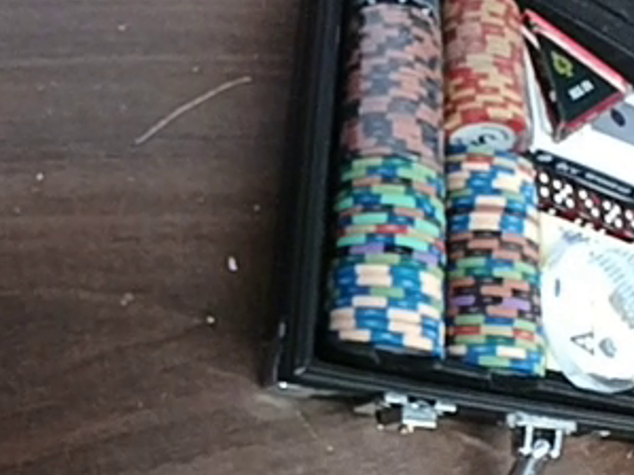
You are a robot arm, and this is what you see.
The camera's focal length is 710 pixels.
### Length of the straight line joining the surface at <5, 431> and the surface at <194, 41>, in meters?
0.160 m.

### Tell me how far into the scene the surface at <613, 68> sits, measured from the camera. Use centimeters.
34.2 cm.

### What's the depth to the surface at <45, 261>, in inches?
8.4 in.

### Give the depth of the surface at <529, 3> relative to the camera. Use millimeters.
314 mm.

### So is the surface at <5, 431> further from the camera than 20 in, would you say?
No.

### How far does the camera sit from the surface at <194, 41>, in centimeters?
26.8 cm.

